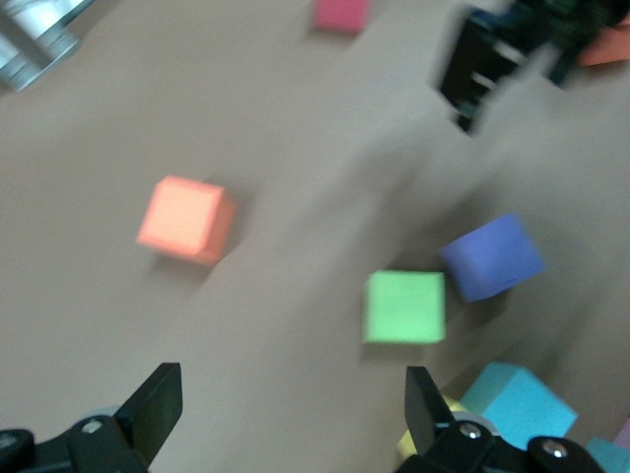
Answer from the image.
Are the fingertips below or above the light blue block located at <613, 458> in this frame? The fingertips appear above the light blue block located at <613, 458> in the frame.
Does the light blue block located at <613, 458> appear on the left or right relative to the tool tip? Relative to the end effector, the light blue block located at <613, 458> falls on the right.
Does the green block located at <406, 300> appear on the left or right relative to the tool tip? Relative to the end effector, the green block located at <406, 300> falls on the right.
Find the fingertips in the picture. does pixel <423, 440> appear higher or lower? In the picture, pixel <423, 440> appears lower than the fingertips.
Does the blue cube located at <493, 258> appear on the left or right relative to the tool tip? Relative to the end effector, the blue cube located at <493, 258> falls on the right.
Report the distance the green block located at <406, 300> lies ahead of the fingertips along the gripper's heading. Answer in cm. The axial distance from the jaws to the green block located at <406, 300> is 17 cm.
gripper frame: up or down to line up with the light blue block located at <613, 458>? In the tool frame, pointing straight at the light blue block located at <613, 458> requires the gripper to move down.
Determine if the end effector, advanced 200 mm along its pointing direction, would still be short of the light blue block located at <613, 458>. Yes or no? no
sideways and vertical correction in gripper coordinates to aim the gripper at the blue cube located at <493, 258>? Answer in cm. To center the blue cube located at <493, 258> on the tool axis, the gripper moves 17 cm to the right and 3 cm up.
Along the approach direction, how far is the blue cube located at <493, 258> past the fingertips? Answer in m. Depth-wise, along the approach, the blue cube located at <493, 258> lies in front of the fingers by 0.19 m.
